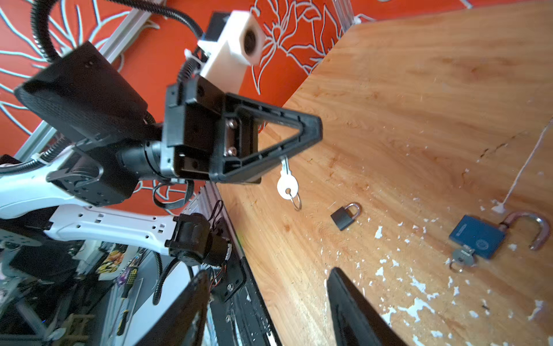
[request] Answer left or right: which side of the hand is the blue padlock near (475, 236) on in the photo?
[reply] right
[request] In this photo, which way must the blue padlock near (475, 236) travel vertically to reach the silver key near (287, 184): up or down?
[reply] up
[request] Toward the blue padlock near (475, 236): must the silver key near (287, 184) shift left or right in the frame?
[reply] right
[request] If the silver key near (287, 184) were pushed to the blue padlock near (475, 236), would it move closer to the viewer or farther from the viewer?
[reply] farther
